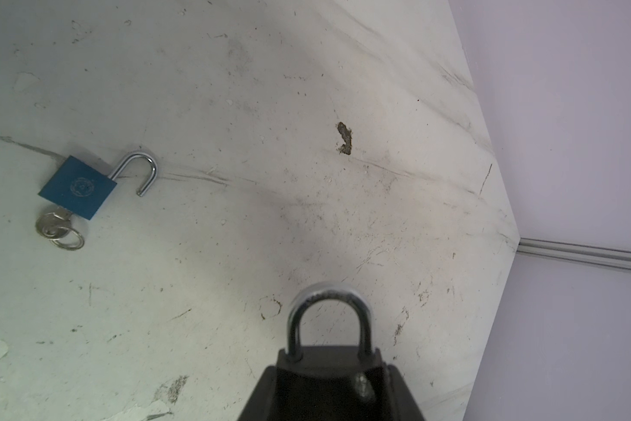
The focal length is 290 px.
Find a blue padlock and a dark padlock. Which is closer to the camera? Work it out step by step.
Blue padlock: pixel (76, 187), depth ≈ 15.7 cm
Dark padlock: pixel (329, 378), depth ≈ 8.0 cm
Compare the depths: 8.0 < 15.7
Closer: dark padlock
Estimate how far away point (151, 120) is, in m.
0.186
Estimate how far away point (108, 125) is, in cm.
17.1
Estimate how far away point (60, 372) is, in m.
0.167
